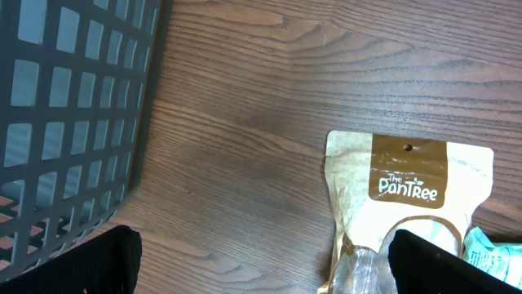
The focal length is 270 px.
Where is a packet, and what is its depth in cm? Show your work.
Pixel: (410, 184)
Opposite edges: (332, 212), (470, 220)
Span in the image = sqrt((470 - 332)^2 + (220 - 212)^2) = 138 px
True span: about 13.1 cm
Distance from the camera = focal length * true span / span in the image = 270 * 13.1 / 138 = 25.6 cm
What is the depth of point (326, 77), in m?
0.275
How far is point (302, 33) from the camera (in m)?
0.275
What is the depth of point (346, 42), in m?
0.268
